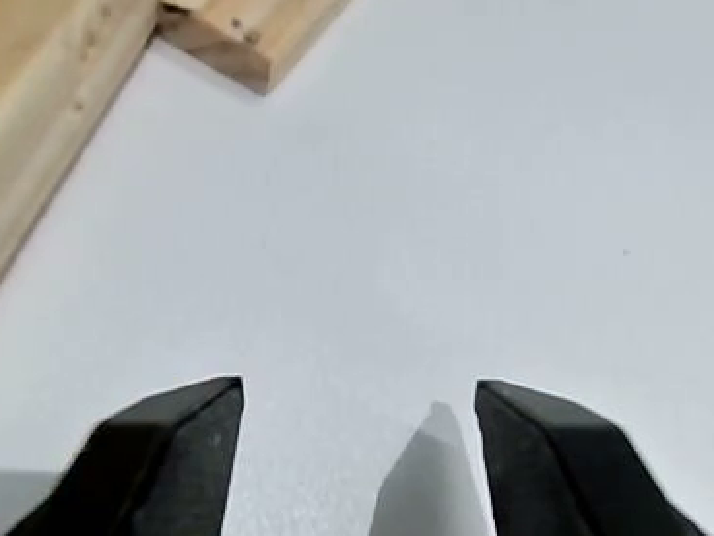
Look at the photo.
[INFO] depth to point (253, 183): 14.1 centimeters
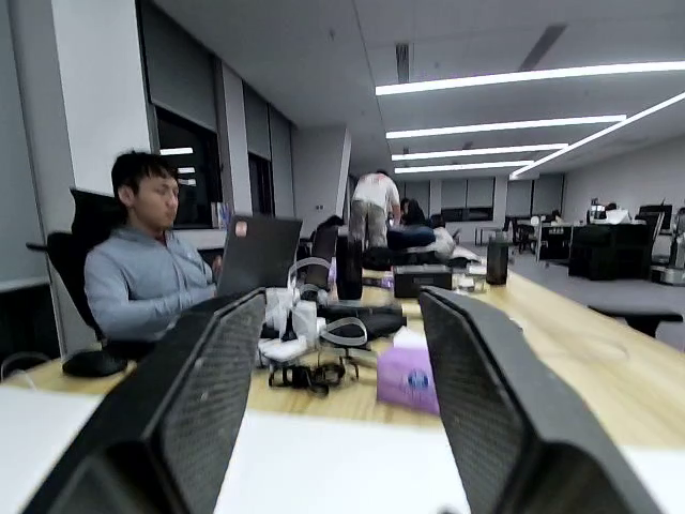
[INFO] depth to point (524, 352): 6.2 centimeters
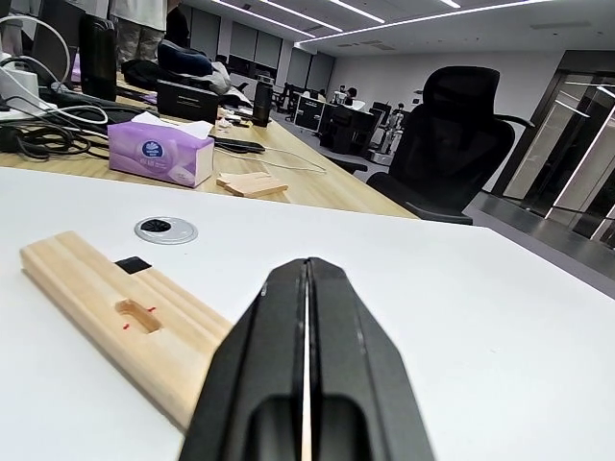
[INFO] depth to point (21, 402): 14.1 centimeters
